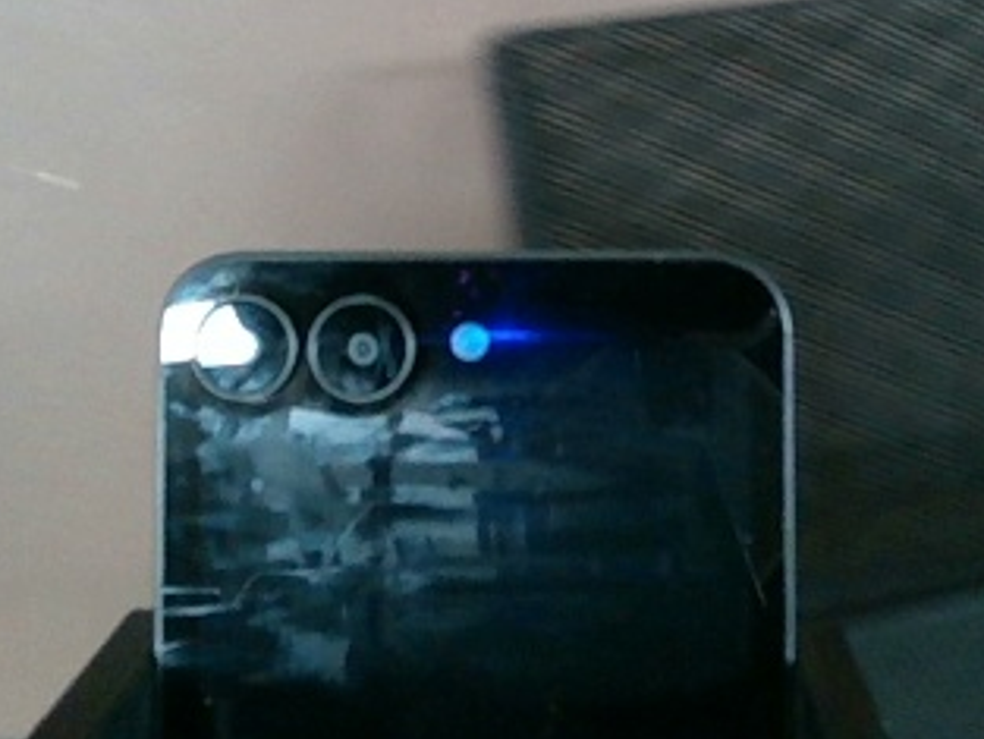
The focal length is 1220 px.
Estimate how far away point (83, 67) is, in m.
0.370
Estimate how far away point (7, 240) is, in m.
0.372
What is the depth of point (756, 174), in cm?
39.9
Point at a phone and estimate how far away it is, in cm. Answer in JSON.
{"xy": [479, 608], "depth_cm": 13.9}
